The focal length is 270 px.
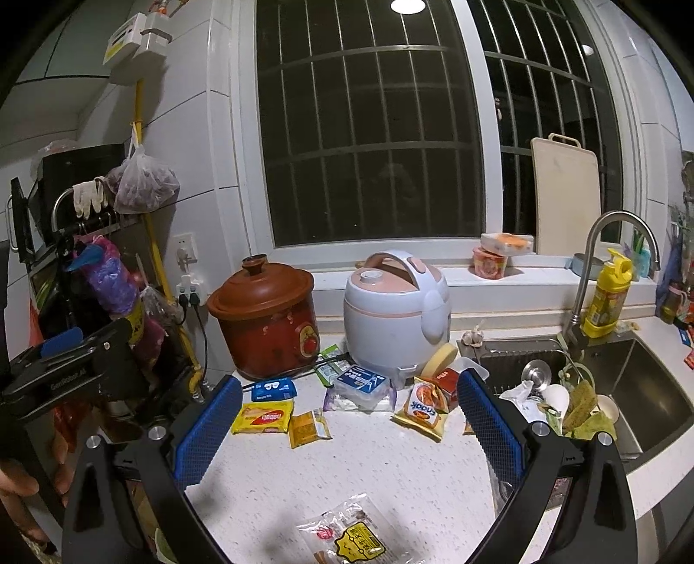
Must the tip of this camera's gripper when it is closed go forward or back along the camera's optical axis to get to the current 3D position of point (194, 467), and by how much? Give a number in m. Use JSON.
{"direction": "back", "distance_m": 0.066}

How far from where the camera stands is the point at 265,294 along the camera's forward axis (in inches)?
18.26

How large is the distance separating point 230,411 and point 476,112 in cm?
75.1

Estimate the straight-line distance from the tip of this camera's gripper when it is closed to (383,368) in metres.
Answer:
0.334

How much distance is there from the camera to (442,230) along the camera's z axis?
2.664 ft

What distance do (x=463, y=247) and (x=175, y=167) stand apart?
82.7 centimetres

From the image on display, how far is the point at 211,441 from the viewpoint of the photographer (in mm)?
78

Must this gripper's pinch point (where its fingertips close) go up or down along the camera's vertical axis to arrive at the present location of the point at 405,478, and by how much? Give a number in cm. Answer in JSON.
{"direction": "down", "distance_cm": 21.0}

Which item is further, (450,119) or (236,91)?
(450,119)

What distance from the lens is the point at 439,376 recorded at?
422 millimetres

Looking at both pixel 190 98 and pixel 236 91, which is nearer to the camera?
pixel 190 98

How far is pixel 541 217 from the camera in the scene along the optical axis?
59.3 centimetres

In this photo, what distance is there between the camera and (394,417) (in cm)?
40.4

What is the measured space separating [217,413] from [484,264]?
636 mm

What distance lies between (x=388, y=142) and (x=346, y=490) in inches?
34.40

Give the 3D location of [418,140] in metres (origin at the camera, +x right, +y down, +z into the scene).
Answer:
(0.215, -0.498, 0.701)

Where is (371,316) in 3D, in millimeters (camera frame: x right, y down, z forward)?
(36, 26, 425)

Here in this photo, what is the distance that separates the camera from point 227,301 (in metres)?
0.469

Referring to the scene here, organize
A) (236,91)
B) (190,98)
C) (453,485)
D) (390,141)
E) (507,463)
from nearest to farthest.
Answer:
(507,463)
(453,485)
(190,98)
(236,91)
(390,141)

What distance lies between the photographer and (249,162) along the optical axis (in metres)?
0.630

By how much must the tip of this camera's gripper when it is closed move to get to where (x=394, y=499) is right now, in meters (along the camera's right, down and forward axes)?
(0.059, 0.224, 0.146)

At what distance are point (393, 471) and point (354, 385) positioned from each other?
0.161 meters

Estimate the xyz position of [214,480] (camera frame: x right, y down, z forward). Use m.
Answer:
(-0.210, 0.279, 0.304)

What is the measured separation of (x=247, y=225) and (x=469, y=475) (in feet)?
2.572

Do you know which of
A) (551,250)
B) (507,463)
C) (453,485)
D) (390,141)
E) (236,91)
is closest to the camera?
(507,463)

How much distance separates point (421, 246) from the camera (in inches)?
26.49

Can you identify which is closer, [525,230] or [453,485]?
[453,485]
